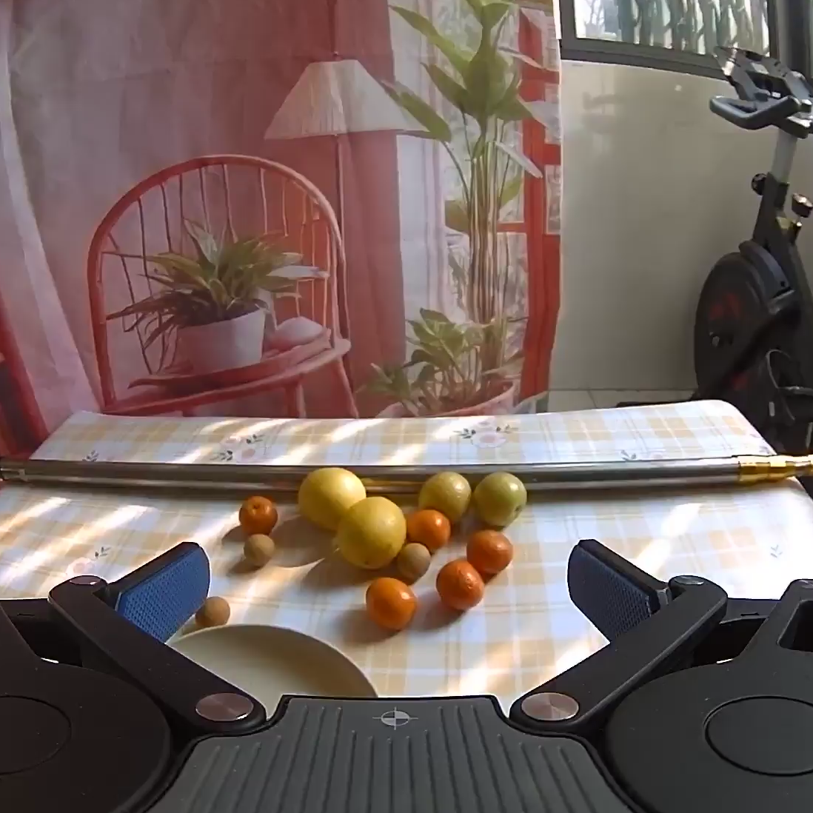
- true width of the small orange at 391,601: 38mm
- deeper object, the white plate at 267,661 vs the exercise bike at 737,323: the exercise bike
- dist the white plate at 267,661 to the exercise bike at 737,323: 1253mm
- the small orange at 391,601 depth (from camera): 379mm
